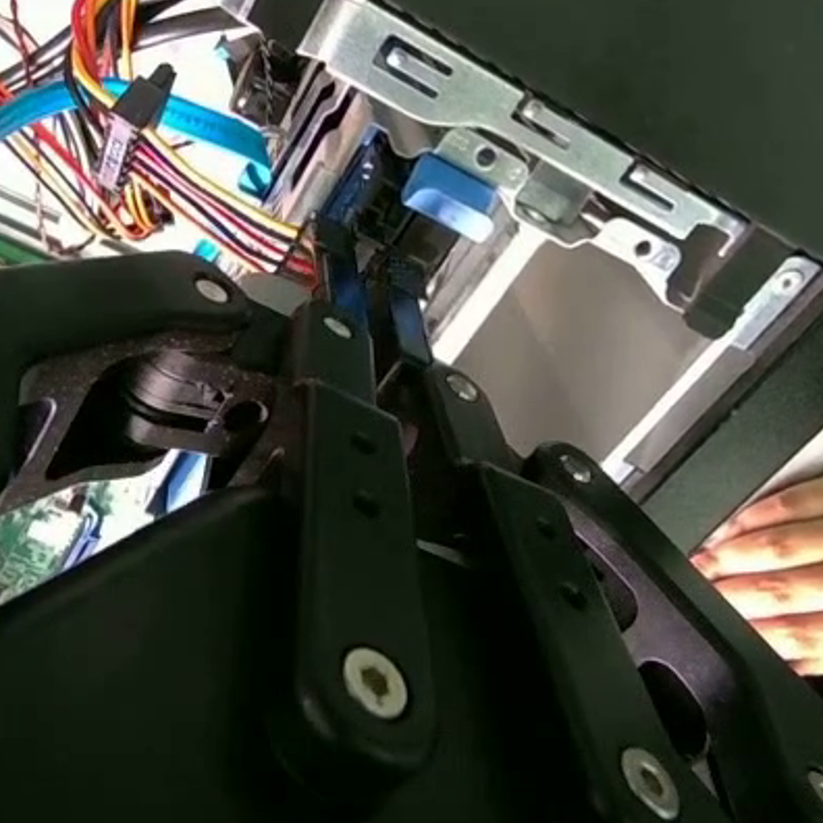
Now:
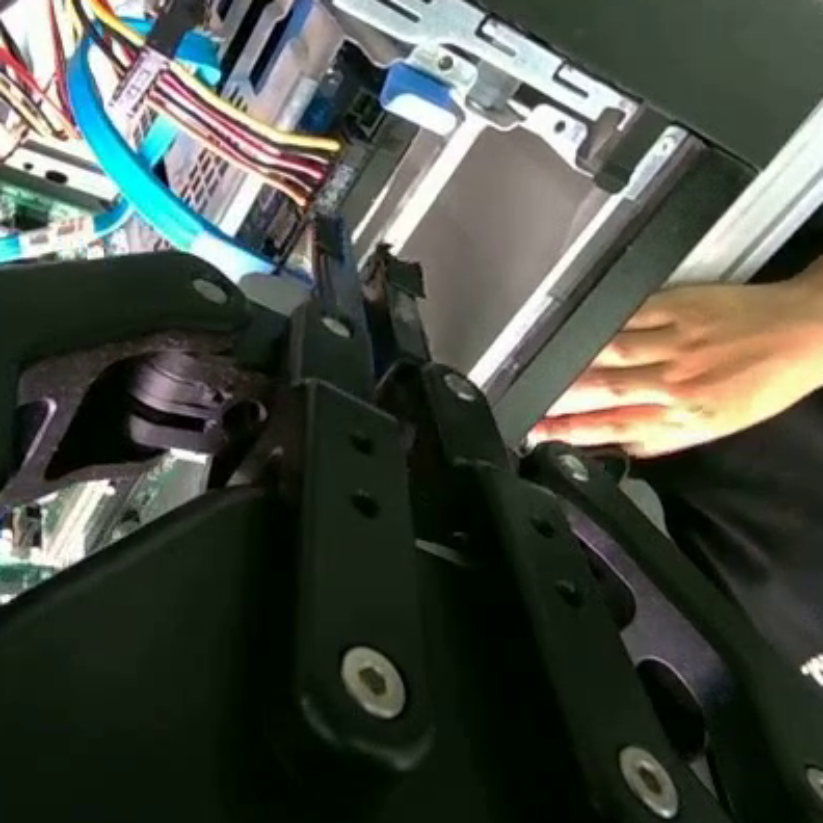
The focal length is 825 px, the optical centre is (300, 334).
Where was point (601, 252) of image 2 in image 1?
[698, 414]
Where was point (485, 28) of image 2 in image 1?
[525, 110]
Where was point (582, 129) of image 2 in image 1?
[674, 253]
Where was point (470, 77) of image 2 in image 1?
[519, 177]
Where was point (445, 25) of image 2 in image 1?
[472, 104]
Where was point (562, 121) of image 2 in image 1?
[646, 241]
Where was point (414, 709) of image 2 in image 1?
on the gripper
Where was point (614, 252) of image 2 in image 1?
[715, 415]
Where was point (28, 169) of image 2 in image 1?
hidden
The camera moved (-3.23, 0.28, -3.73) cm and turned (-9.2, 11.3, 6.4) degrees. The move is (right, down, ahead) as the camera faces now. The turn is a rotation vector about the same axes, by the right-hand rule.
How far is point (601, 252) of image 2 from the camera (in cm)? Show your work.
Match in image 1: (698, 414)
Lens distortion: small
Without the rotation = (698, 414) rotated by (9.2, -11.3, -6.4) degrees = (512, 247)
Shift in x = 512 − 601 = -89 px
Pixels from centre = 512 − 300 = 212 px
Depth = (focal length × move right − pixels from centre × move ahead) / shift = (825 × (-3.23) − 212 × (-3.73)) / (-89) = (-2664.75 − (-790.76)) / (-89) = -1873.99 / (-89) = 21.1 cm
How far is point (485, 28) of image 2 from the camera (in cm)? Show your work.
Match in image 1: (525, 110)
Lens distortion: small
Without the rotation = (525, 110) rotated by (9.2, -11.3, -6.4) degrees = (331, -46)
Shift in x = 331 − 485 = -154 px
Pixels from centre = 331 − 300 = 31 px
Depth = (focal length × move right − pixels from centre × move ahead) / shift = (825 × (-3.23) − 31 × (-3.73)) / (-154) = (-2664.75 − (-115.63)) / (-154) = -2549.12 / (-154) = 16.6 cm
